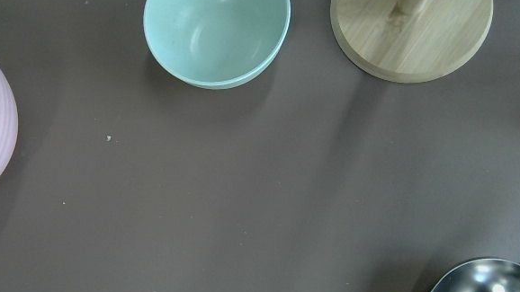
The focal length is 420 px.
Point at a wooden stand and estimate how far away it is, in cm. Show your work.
Pixel: (409, 28)
Opposite edges: (333, 28), (488, 28)
Size in pixels = 488 - 333 = 155 px
Actual size ≈ 14.3 cm
Distance from the camera = focal length * actual size / size in pixels = 420 * 14.3 / 155 = 38.7 cm
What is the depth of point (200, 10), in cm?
42.1
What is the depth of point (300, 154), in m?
0.405
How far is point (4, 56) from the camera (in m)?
0.462
